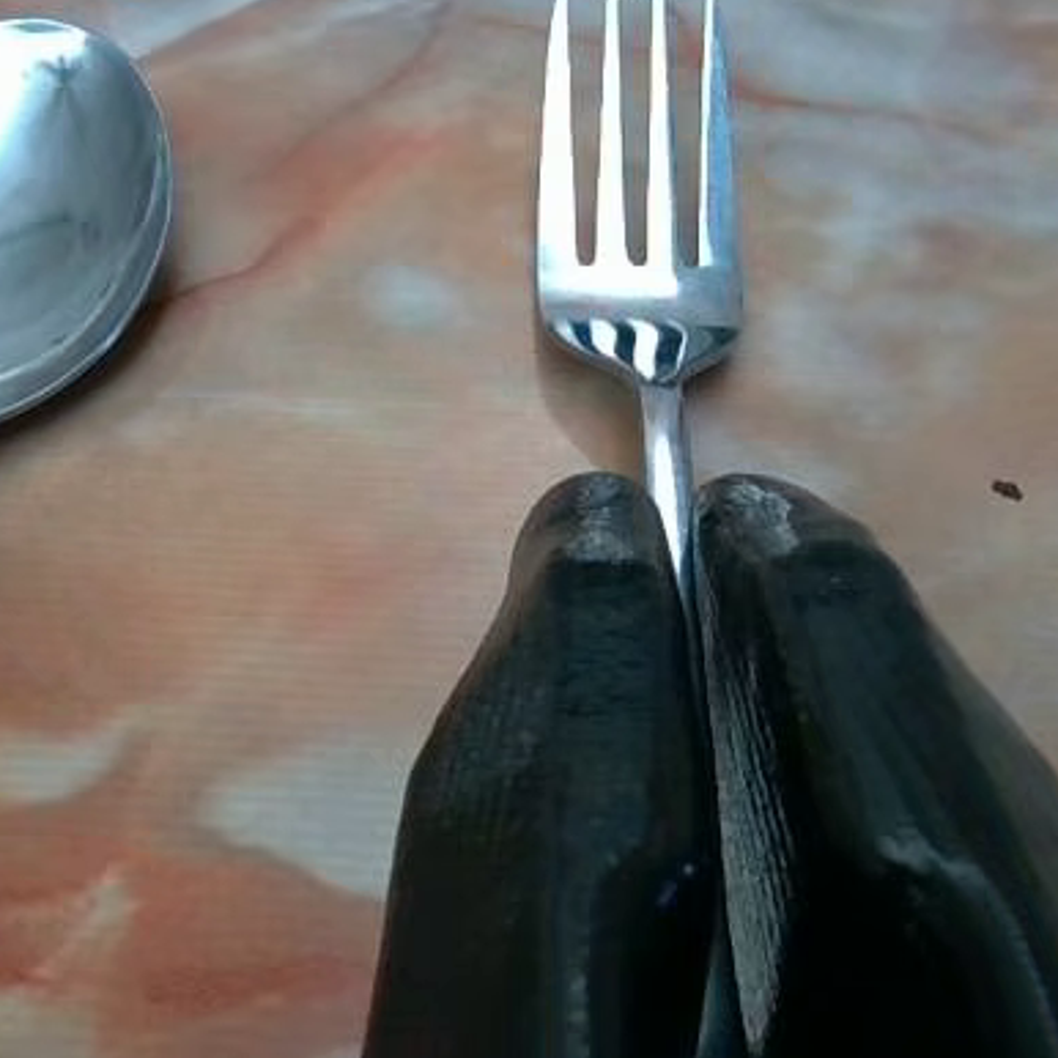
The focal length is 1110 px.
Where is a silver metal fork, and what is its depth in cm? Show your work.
Pixel: (656, 319)
Opposite edges: (541, 305), (741, 305)
Apparent size = 741 - 541 = 200 px
True size ≈ 2.4 cm
Depth = focal length * true size / apparent size = 1110 * 2.4 / 200 = 13.3 cm
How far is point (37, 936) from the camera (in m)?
0.089
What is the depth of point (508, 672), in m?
0.084
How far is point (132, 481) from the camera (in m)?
0.117
